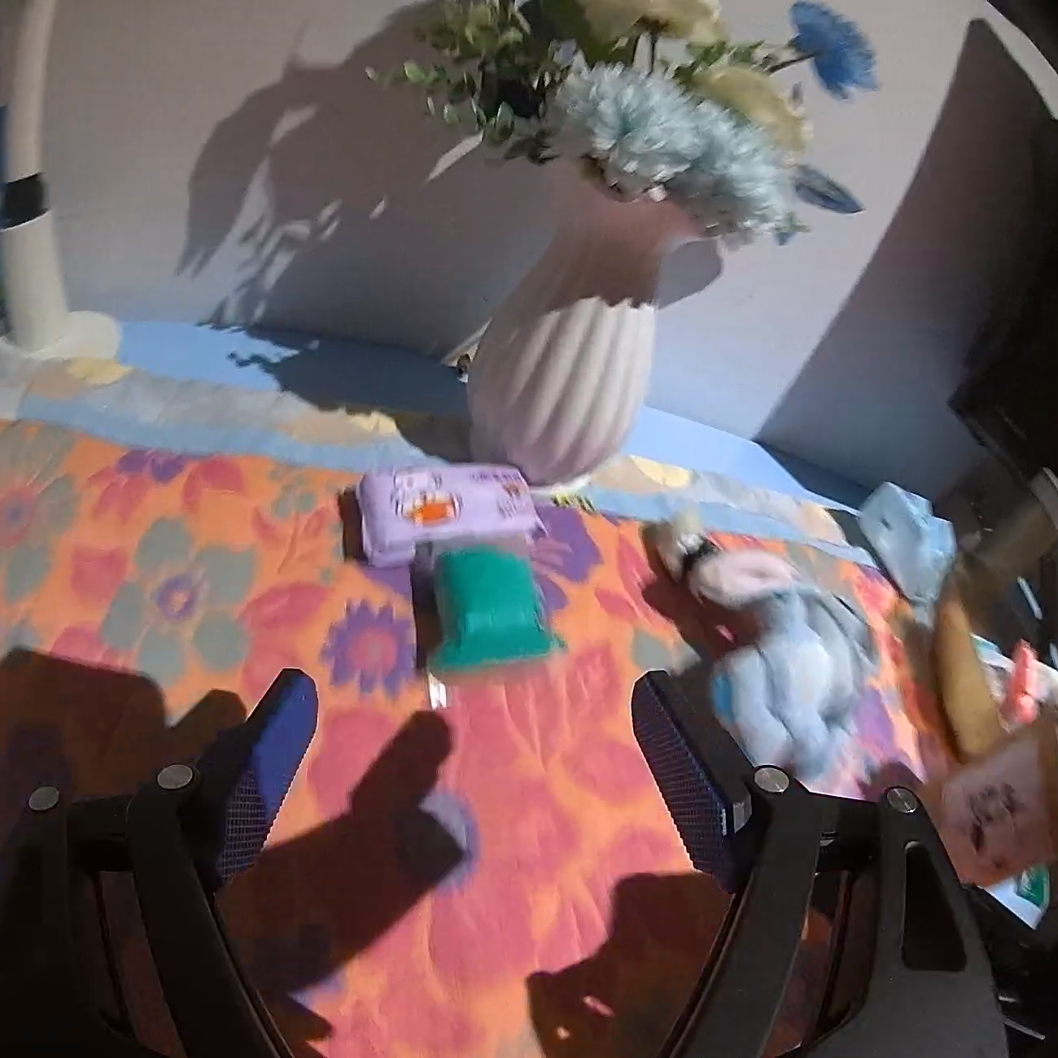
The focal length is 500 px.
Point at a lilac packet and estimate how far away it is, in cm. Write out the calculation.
Location: (427, 504)
Opposite edges: (362, 521), (532, 498)
Size in the image = √((532 − 362)² + (521 − 498)²) = 172 px
True size ≈ 7.9 cm
Distance = focal length × true size / size in the image = 500 × 7.9 / 172 = 23.0 cm
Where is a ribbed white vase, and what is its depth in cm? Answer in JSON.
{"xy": [563, 358], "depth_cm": 20.6}
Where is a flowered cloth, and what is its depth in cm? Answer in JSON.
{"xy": [473, 876], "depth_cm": 14.2}
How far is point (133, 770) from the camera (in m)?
0.131
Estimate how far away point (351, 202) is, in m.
0.263
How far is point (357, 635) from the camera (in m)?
0.191
